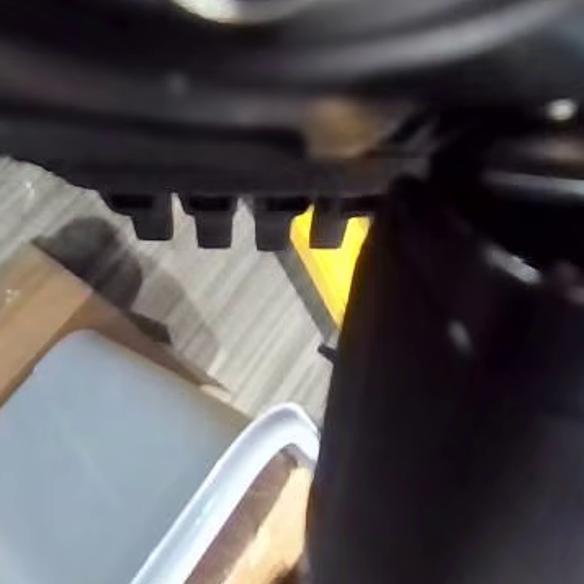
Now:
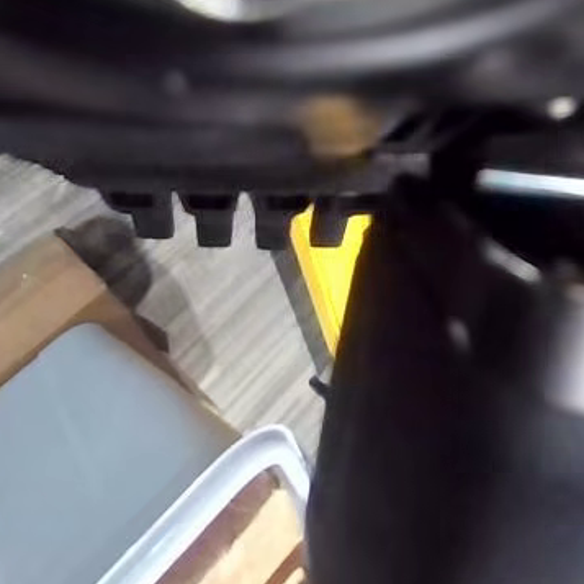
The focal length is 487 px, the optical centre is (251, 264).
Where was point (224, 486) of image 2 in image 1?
[241, 474]
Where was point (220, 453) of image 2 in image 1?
[231, 441]
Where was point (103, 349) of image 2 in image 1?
[98, 353]
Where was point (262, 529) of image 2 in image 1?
[287, 509]
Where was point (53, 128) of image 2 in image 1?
on the gripper
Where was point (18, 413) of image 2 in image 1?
[21, 431]
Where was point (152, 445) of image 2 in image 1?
[162, 443]
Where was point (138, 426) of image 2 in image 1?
[144, 426]
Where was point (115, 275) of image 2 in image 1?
[103, 277]
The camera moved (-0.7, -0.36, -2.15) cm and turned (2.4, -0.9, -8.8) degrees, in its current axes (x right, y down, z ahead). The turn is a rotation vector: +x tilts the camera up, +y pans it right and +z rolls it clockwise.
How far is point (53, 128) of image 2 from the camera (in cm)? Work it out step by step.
Match in image 1: it moves with the camera, so can't triangulate
Estimated depth ~ 5.2 cm
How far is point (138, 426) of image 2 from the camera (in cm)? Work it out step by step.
Match in image 1: (144, 426)
Lens distortion: small
Corrected for the turn = (144, 426) rotated by (-2.4, 0.9, 8.8) degrees = (125, 430)
Parallax in x = 125 - 138 = -13 px
Pixels from centre = 125 - 251 = -126 px
Depth = (focal length * move right - pixels from centre * move ahead) / parallax = (487 * (-0.7) - (-126) * (-2.15)) / (-13) = (-340.9 - 270.9) / (-13) = -611.8 / (-13) = 47.1 cm
